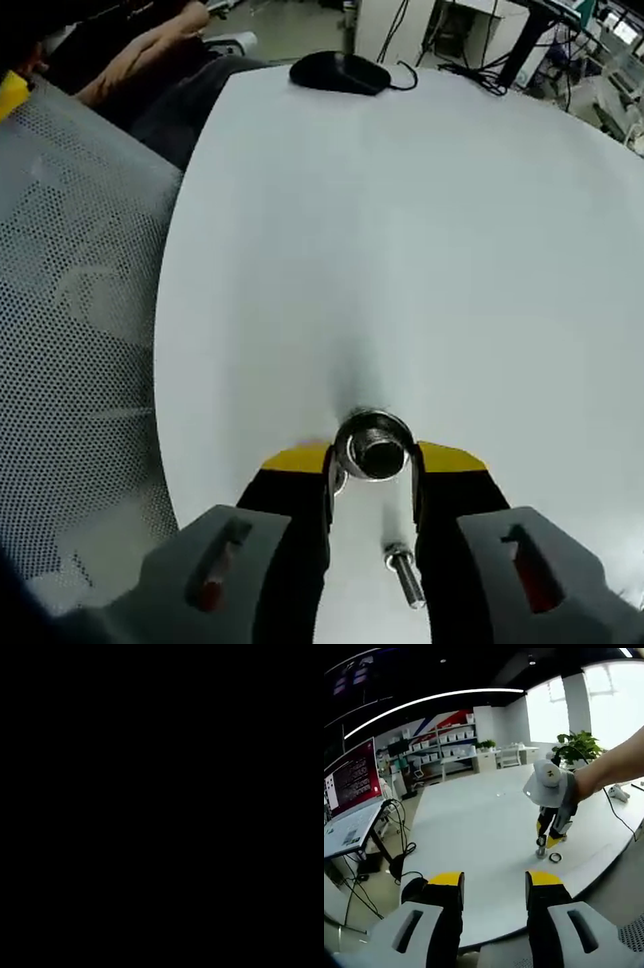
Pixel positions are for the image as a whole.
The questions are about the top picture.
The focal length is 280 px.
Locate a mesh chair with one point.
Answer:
(49, 296)

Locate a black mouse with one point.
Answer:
(338, 69)

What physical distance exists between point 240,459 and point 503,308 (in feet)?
0.667

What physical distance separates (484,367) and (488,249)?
0.089 m

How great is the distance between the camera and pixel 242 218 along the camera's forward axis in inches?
7.59

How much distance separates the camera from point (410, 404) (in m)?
0.160

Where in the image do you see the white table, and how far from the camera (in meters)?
[453, 243], 0.182 meters

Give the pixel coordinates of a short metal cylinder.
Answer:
(401, 570)

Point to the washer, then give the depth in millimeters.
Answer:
(370, 425), 122 millimeters

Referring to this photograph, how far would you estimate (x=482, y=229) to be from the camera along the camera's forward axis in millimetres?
183

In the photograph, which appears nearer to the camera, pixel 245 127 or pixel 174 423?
pixel 174 423

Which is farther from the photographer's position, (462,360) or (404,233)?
(404,233)

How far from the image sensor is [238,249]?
0.615ft

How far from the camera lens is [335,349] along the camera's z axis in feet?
0.557

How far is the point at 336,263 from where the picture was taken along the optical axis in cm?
18.1

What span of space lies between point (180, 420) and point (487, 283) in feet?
0.759

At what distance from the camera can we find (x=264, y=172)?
0.661ft

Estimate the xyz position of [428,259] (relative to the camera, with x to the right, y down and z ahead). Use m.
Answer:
(0.072, -0.043, 0.179)

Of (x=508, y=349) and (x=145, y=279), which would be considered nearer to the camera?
(x=508, y=349)

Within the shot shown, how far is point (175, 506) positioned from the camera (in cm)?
15.1

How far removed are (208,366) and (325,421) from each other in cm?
8.1

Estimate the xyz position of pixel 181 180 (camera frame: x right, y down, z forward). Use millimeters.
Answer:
(-134, -128, 216)
